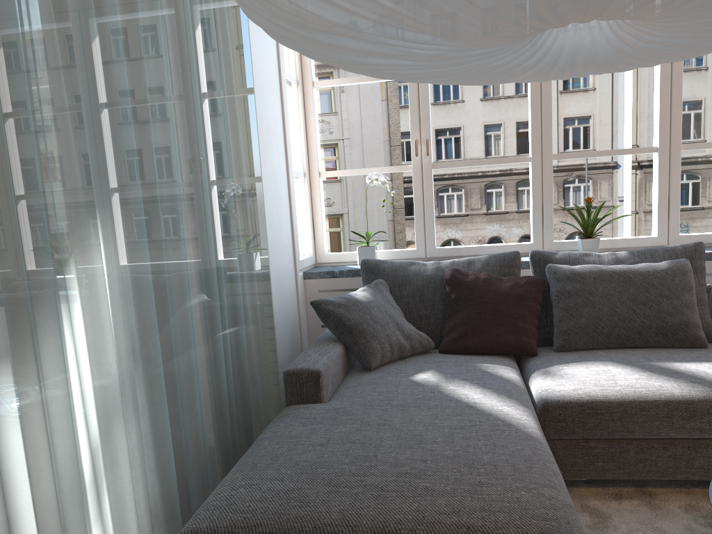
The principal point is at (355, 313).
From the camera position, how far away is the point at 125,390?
5.38 feet

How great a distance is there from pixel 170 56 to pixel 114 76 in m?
0.38

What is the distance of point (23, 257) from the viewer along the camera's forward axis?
4.18 feet

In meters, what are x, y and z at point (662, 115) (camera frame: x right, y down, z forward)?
(1.70, -1.09, 3.40)

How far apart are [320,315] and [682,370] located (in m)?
1.51

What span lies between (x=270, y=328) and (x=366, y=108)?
195ft

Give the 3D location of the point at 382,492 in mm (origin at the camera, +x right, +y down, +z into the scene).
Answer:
(66, 454, 1555)

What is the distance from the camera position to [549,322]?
299 centimetres

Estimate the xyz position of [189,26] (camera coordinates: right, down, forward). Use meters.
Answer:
(-0.58, -0.99, 2.13)

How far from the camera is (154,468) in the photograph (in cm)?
178

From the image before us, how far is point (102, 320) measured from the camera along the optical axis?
1.55 meters

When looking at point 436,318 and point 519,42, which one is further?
point 436,318

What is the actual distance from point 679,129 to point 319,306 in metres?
2.27

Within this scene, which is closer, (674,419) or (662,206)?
(674,419)

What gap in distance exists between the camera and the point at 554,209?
54528 mm

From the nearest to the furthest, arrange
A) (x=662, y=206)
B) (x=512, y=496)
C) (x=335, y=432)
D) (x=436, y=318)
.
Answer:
(x=512, y=496)
(x=335, y=432)
(x=436, y=318)
(x=662, y=206)

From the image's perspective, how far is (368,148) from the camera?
59.7 metres

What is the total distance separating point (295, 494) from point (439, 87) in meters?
60.1

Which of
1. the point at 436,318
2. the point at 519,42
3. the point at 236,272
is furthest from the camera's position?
the point at 436,318

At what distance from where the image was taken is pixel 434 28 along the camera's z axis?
1105 millimetres

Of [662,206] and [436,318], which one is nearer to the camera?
[436,318]

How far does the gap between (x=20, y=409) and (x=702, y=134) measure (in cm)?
5371

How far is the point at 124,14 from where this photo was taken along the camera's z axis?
1.71 meters
